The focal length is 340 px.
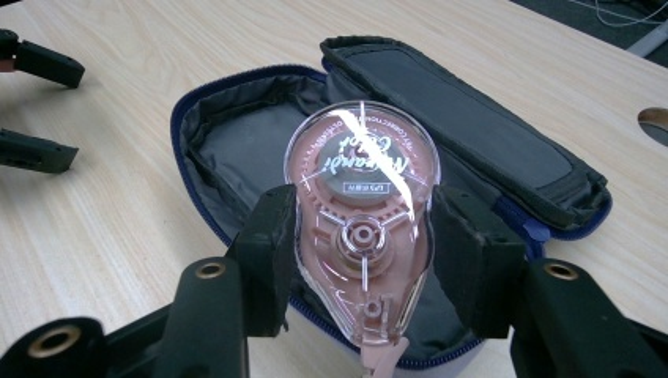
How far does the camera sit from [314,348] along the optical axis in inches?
7.03

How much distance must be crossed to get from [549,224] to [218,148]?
8.03 inches

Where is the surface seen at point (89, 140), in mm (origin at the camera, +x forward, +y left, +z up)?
(258, 186, 36)

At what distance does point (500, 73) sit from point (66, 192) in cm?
36.2

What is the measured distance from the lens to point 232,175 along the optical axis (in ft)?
0.73

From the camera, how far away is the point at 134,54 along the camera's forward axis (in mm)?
320

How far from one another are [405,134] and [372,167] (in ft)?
0.05

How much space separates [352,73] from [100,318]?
0.714ft

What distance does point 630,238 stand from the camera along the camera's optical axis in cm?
21.9

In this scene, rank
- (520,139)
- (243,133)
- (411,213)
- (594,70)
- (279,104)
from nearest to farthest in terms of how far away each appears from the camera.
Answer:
(411,213) < (520,139) < (243,133) < (279,104) < (594,70)

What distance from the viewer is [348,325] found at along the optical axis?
0.08 m

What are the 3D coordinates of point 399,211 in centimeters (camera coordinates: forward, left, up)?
(9.3, -1.8, -0.6)

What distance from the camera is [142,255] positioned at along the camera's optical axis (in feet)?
0.68

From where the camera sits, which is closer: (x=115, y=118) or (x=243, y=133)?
(x=243, y=133)

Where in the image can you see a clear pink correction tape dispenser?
[364,221]

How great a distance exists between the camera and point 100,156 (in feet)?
0.82

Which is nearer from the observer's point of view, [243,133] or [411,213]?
[411,213]

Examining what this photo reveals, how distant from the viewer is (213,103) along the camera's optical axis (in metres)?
0.23

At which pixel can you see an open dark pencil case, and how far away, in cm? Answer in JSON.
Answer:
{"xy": [249, 137], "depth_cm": 24.6}
